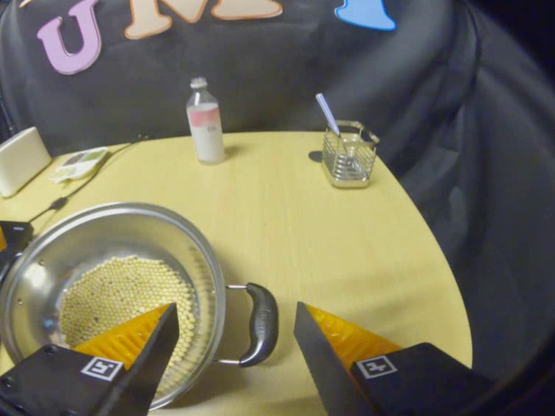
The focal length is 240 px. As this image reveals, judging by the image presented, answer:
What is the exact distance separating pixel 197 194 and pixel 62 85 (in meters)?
0.647

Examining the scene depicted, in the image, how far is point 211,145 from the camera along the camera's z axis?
17.19 inches

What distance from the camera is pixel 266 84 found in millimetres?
503

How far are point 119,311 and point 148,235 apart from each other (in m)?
0.112

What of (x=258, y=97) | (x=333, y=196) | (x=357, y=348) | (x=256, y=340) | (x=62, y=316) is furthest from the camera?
(x=258, y=97)

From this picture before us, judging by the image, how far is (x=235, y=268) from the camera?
0.900 ft

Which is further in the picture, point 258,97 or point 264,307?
point 258,97

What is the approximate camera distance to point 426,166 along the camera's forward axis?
2.142 feet

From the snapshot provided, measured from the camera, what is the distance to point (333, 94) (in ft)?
1.702

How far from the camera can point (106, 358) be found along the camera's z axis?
0.199 feet

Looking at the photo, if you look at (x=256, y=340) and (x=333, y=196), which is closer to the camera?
(x=256, y=340)

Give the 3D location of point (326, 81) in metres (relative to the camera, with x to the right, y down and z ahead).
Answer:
(0.132, -0.345, 0.493)

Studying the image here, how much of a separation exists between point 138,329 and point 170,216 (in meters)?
0.162

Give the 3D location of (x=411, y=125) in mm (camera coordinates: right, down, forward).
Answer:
(388, -260, 556)

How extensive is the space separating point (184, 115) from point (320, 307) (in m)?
0.585

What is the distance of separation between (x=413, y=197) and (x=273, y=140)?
0.540 meters

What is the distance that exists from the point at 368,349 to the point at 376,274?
0.650 feet

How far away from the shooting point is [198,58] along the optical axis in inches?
17.12

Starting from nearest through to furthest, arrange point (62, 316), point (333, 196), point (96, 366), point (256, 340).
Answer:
point (96, 366), point (256, 340), point (62, 316), point (333, 196)

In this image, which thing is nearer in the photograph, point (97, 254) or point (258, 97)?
point (97, 254)

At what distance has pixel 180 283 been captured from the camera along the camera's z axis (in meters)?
0.246

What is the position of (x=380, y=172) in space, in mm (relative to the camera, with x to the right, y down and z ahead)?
(209, -81, 442)

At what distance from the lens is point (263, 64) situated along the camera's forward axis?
0.463 meters
